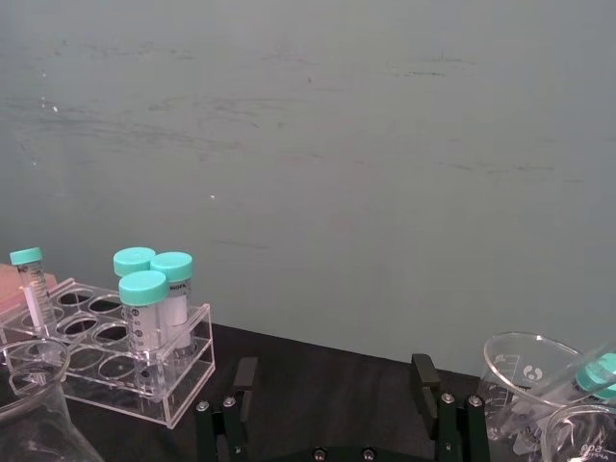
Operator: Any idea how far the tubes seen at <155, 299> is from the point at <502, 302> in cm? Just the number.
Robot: 58.9
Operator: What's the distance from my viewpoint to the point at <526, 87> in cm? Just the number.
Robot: 52.9
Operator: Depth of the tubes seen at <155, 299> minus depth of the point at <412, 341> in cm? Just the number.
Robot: -44.3
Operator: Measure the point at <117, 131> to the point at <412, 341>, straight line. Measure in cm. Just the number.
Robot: 69.0
